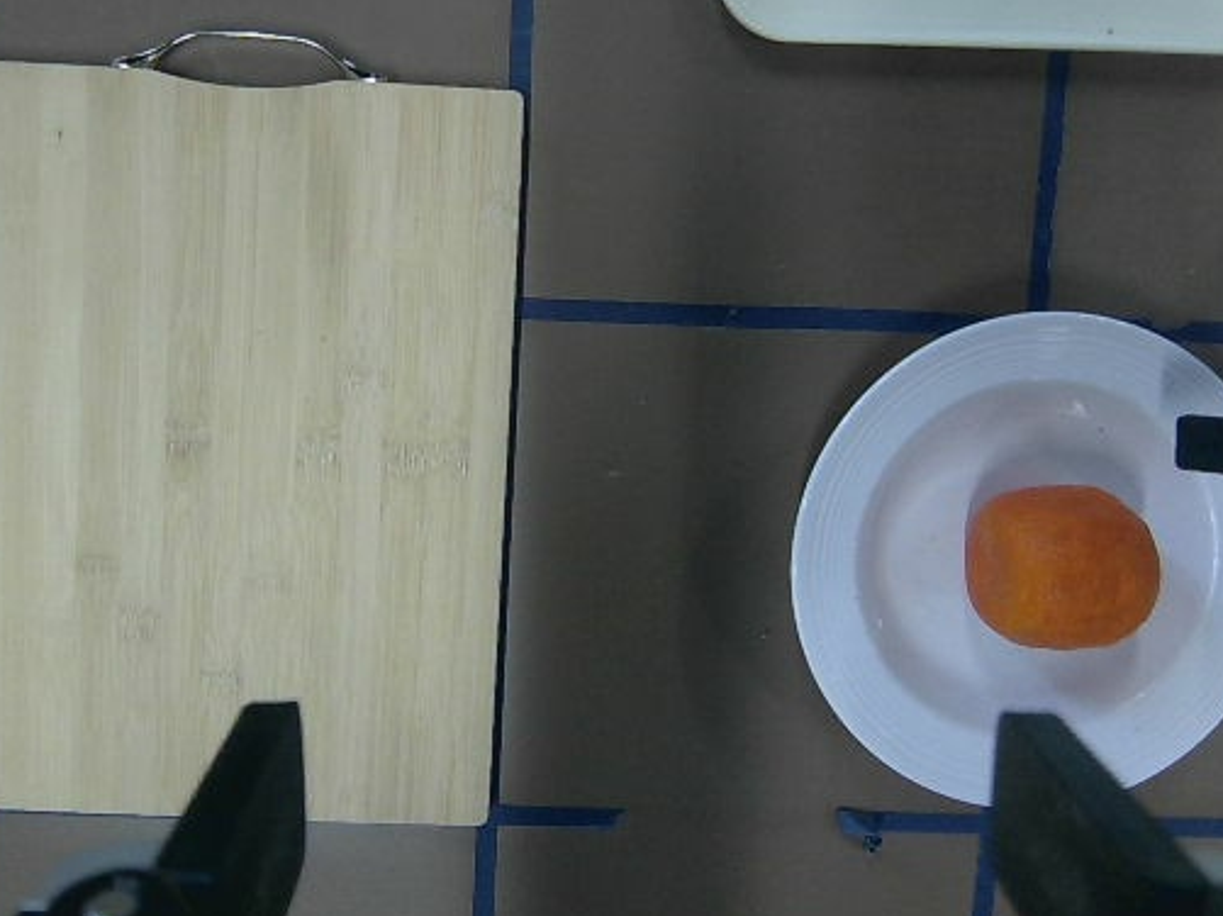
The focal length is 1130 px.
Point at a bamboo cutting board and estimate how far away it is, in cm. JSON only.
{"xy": [237, 298], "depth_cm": 50.4}
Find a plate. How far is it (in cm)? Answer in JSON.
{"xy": [1024, 400], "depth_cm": 50.9}
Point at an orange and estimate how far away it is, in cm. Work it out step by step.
Pixel: (1060, 559)
Endpoints: (1063, 486), (1063, 649)
Apparent size = 649 - 486 = 163 px
True size ~ 6.9 cm
Depth = focal length * true size / apparent size = 1130 * 6.9 / 163 = 47.8 cm
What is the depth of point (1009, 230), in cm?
51.8
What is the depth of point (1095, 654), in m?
0.529
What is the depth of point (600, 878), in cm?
54.6
